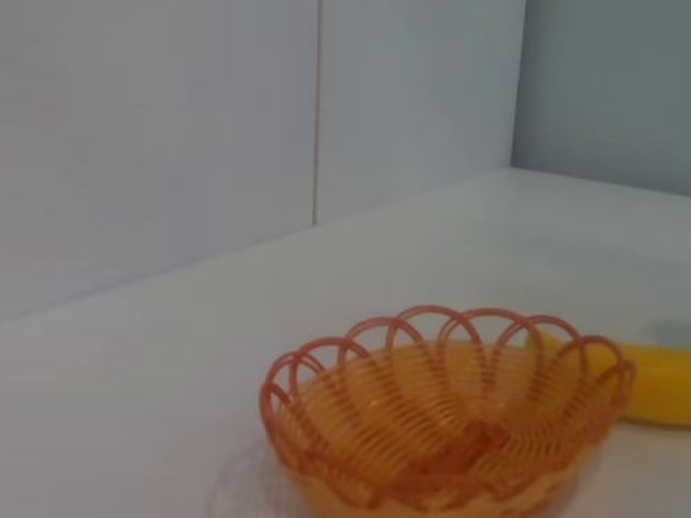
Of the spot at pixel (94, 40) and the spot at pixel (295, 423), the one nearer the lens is the spot at pixel (295, 423).
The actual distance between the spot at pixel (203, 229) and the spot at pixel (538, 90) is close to 57.7 cm.
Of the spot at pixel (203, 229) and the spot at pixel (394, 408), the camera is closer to the spot at pixel (394, 408).
